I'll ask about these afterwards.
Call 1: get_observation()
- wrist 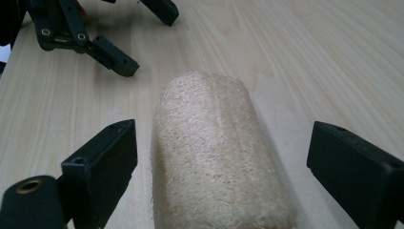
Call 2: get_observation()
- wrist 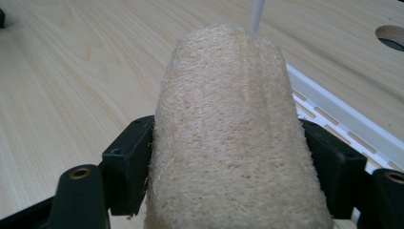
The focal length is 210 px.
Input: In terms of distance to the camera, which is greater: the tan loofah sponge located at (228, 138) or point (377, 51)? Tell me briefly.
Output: Farther: point (377, 51)
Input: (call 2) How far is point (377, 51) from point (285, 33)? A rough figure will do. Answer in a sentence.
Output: My estimate is 10 cm.
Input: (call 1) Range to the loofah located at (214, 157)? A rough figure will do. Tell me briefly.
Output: 9 cm from the camera.
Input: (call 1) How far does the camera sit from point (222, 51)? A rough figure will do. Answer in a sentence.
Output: Its depth is about 21 cm.
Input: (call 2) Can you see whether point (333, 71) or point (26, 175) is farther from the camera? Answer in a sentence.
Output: Point (333, 71) is further.
